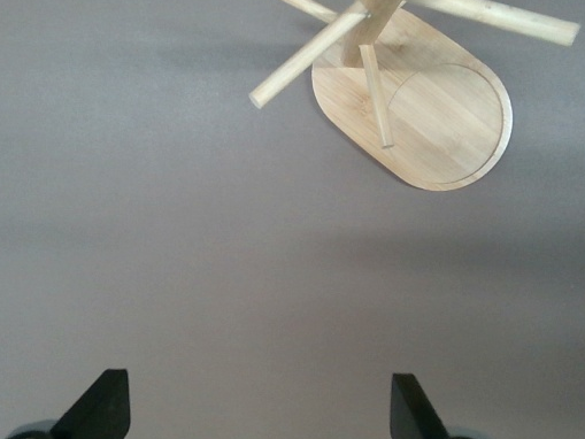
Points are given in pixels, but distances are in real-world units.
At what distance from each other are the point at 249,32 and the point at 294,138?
0.383 feet

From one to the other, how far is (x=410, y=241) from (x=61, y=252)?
1.329ft

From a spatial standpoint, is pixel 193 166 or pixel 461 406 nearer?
pixel 193 166

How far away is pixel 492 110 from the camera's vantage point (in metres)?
0.454

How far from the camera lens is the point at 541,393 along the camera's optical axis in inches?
20.71

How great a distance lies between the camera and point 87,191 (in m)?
0.503

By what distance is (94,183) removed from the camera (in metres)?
0.500

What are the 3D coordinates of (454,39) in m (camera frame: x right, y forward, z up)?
(0.163, 0.452, 0.181)

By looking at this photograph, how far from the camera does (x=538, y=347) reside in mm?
514

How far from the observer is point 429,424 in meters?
0.116

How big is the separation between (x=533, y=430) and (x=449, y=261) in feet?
0.803

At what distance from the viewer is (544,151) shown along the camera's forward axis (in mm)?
470

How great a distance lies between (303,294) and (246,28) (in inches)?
11.63

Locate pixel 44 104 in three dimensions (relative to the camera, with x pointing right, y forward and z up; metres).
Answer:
(-0.272, 0.485, 0.127)

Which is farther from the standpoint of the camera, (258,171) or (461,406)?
(461,406)

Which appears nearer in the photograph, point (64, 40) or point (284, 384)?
point (64, 40)

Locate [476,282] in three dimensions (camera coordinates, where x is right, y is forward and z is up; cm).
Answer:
(20.8, 50.2, -7.1)

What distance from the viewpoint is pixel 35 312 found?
537 mm

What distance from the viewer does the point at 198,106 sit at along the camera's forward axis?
478mm

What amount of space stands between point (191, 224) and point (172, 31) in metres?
0.206

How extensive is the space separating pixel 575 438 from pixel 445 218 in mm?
325
